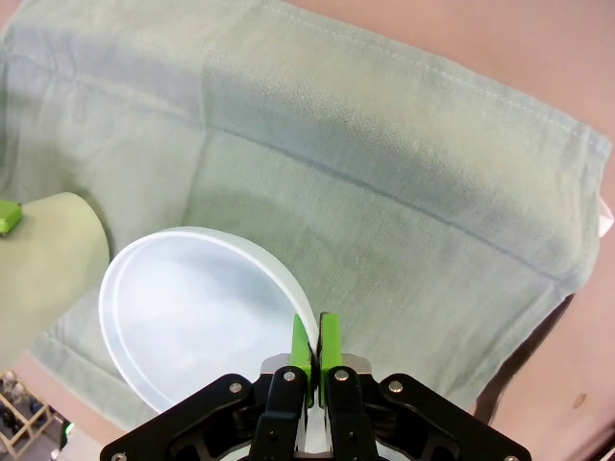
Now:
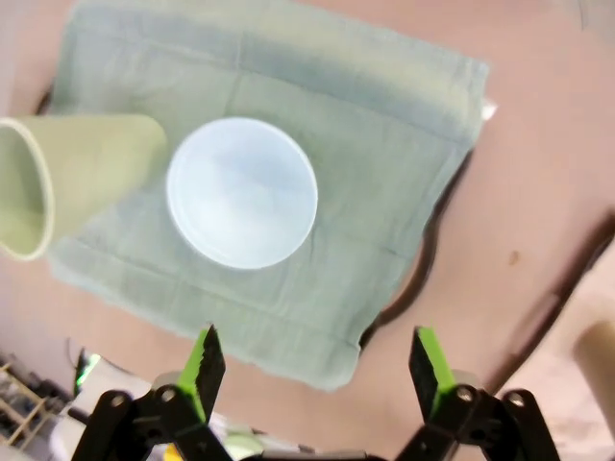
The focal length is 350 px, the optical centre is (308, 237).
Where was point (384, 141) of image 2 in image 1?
[442, 263]
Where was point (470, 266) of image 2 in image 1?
[526, 412]
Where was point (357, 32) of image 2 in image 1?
[413, 68]
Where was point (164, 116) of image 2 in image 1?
[108, 191]
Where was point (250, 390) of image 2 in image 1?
out of view
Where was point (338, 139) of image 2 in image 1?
[368, 255]
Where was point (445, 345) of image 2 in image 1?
out of view
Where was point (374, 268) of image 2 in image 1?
hidden
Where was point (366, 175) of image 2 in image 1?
[407, 310]
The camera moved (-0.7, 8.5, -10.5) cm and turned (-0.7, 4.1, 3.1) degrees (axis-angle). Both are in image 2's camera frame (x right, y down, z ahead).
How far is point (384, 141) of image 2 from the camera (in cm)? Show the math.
In image 1: (442, 263)
Lens distortion: too large to triangulate
Estimated depth: about 27.2 cm
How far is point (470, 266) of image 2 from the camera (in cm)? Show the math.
In image 1: (526, 412)
Lens distortion: too large to triangulate
Estimated depth: about 30.6 cm
